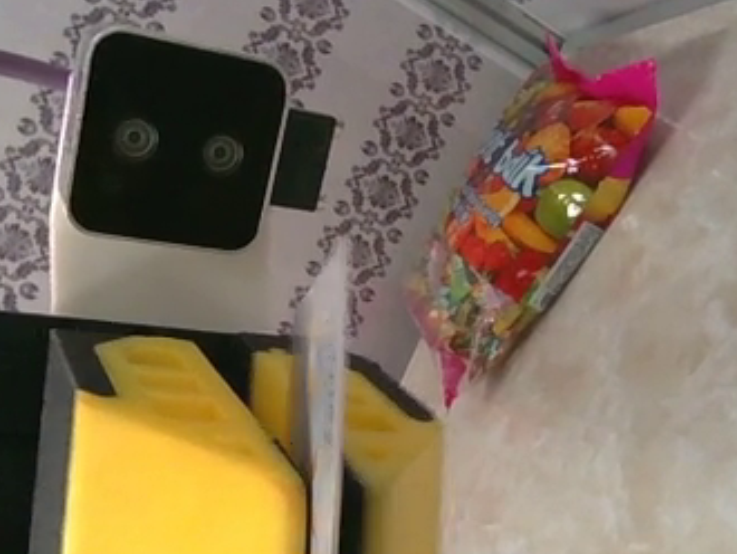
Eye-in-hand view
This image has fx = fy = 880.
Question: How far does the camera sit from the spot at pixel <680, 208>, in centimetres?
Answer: about 52.4 centimetres

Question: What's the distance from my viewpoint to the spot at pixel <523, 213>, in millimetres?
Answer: about 587 millimetres

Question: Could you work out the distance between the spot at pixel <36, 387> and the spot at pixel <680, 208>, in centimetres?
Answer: about 43.7 centimetres

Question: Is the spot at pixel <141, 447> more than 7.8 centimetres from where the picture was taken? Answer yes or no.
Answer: yes

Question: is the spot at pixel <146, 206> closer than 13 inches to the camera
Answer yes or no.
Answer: yes

